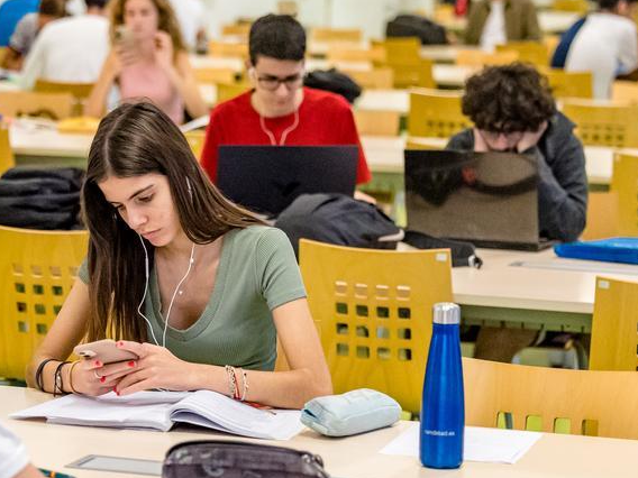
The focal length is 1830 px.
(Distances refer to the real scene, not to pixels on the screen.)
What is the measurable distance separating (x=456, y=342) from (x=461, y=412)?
0.38ft

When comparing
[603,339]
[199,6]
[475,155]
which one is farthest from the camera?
[199,6]

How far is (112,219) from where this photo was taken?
3.30 meters

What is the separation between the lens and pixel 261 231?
130 inches

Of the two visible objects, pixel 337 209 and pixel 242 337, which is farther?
pixel 337 209

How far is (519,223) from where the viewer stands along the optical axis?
4.78 m

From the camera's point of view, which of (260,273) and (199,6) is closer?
(260,273)

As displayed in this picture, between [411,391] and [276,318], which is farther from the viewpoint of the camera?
[411,391]

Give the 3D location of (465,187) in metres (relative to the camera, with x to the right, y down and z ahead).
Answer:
(0.38, -0.13, 4.75)

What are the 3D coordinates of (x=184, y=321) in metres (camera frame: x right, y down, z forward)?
(-0.25, 0.15, 3.34)

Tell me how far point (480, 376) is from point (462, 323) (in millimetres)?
1389

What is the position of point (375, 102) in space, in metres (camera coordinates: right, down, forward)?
(0.27, -0.66, 8.89)

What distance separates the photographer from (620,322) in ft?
12.1

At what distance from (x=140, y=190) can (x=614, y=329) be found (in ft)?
3.55

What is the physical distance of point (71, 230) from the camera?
15.0 feet

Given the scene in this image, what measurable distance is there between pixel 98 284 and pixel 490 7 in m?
10.2

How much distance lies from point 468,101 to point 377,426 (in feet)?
6.72

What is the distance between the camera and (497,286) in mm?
4221

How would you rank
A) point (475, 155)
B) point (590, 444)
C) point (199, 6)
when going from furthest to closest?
point (199, 6) > point (475, 155) > point (590, 444)

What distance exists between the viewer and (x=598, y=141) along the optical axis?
25.4 feet

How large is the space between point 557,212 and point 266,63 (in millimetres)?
893

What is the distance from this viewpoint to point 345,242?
424 cm

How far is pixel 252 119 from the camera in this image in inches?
207
